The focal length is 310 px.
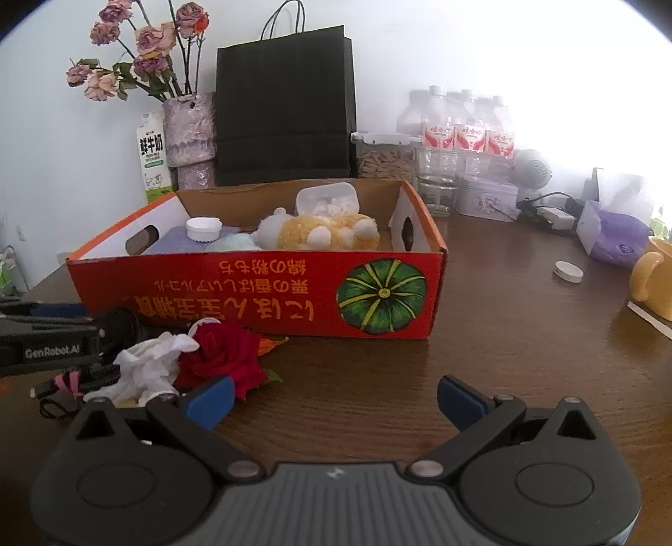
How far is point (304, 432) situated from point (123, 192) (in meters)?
0.92

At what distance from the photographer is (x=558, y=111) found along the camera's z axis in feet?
1.41

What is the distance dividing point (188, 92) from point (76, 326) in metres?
0.55

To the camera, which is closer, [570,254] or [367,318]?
[367,318]

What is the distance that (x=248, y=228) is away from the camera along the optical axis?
0.42m

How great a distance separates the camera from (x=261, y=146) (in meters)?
0.51

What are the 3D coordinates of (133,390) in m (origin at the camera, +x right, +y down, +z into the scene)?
(-0.118, 0.051, 0.149)

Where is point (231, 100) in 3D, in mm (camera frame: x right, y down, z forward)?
(-195, -375, 464)

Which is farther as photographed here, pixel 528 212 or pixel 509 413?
pixel 528 212

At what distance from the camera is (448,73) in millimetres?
455

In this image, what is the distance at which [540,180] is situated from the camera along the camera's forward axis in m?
0.47

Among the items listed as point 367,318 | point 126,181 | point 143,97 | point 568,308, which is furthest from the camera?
point 126,181

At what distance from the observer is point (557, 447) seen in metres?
0.05

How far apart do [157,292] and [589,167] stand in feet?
2.64

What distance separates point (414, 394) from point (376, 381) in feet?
0.09

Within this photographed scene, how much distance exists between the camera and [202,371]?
0.532 ft

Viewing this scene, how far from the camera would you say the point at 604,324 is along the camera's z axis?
8.90 inches

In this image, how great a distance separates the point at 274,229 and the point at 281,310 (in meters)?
0.11

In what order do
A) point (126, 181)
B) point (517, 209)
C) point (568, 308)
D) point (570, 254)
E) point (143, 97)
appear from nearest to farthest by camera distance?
point (568, 308) < point (570, 254) < point (517, 209) < point (143, 97) < point (126, 181)

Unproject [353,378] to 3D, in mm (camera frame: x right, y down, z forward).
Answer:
(11, 48, 197)

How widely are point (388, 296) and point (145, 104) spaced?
2.688 feet

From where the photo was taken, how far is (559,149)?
0.48m
